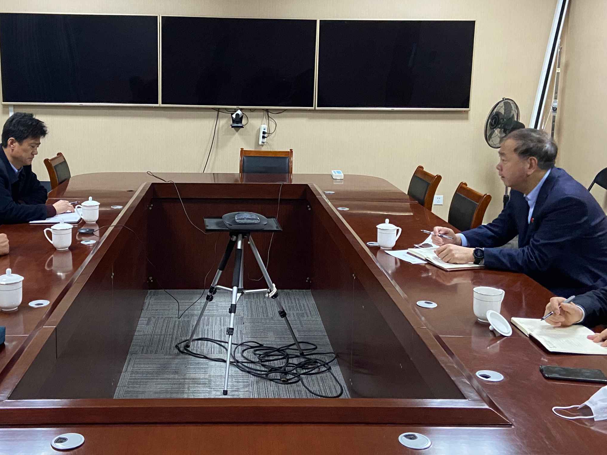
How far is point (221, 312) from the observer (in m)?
3.72

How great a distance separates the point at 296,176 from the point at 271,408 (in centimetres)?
327

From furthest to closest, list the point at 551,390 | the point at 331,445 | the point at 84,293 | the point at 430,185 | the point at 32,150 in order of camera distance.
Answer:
the point at 430,185 > the point at 32,150 > the point at 84,293 > the point at 551,390 > the point at 331,445

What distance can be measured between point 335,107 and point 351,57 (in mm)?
461

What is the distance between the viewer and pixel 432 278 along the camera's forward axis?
88.7 inches

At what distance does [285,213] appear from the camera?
397 centimetres

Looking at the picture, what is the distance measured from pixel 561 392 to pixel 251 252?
2715 mm

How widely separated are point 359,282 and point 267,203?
148cm

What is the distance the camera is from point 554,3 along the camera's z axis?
18.4 feet

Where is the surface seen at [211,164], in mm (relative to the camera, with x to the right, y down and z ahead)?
(-825, -563, 5585)

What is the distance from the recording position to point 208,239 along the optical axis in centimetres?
391

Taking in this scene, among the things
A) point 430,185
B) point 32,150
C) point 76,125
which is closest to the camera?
point 32,150

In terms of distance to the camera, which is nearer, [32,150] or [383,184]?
[32,150]

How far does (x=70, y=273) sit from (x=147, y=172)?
2770 mm

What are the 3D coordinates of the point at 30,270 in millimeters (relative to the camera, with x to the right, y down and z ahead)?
(-927, 147, 2088)

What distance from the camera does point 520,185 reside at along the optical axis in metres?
2.60

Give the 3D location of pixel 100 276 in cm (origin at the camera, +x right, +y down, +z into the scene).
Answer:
(-73, 18, 224)

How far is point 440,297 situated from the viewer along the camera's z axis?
6.76ft

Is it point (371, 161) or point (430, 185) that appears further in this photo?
point (371, 161)

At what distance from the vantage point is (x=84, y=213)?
2756mm

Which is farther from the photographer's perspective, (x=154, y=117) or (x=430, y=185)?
(x=154, y=117)

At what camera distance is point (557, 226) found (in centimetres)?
242

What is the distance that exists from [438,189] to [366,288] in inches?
147
